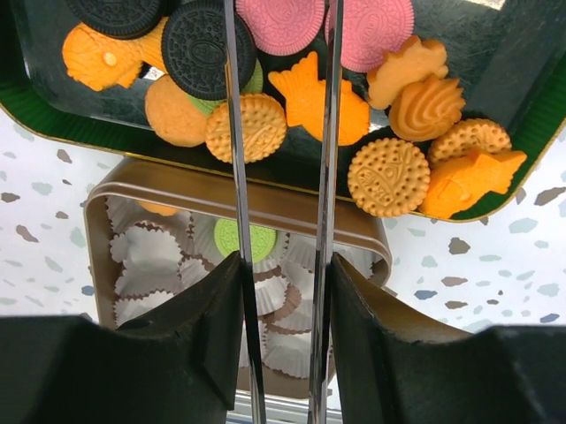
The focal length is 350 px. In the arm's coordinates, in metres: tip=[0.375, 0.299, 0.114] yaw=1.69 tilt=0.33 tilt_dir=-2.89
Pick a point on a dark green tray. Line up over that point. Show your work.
Dark green tray: pixel (506, 50)
Where the gripper would land: (293, 177)
Gap right in the image: about 0.114 m
Gap up in the image: about 0.073 m
Image right, in the arm's axes = (cos(yaw), sin(yaw)) = (cos(1.69), sin(1.69)) = (-0.119, 0.993)
Image up, in the arm's axes = (-sin(yaw), cos(yaw)) = (-0.993, -0.119)
Move = gap right * image right + gap up * image up = 0.114 * (-0.119, 0.993) + 0.073 * (-0.993, -0.119) = (-0.086, 0.105) m
Target = tip + move = (0.375, 0.299) + (-0.086, 0.105) = (0.289, 0.404) m
Length of the move = sqrt((-0.086)^2 + 0.105^2) = 0.136 m
Lined up to begin with (within 0.02 m)? 0.136 >= 0.02, so no
